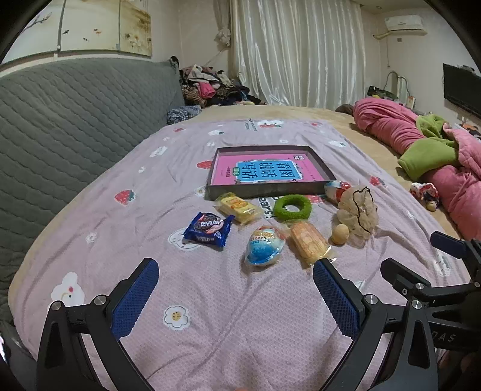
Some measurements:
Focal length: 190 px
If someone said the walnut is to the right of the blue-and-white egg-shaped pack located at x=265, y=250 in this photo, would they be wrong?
No

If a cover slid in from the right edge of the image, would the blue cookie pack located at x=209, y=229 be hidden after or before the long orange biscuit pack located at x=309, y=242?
After

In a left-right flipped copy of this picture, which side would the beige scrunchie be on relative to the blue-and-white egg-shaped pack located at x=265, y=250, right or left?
Left

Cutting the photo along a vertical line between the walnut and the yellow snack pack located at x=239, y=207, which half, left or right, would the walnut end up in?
Right

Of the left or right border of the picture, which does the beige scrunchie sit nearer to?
Right

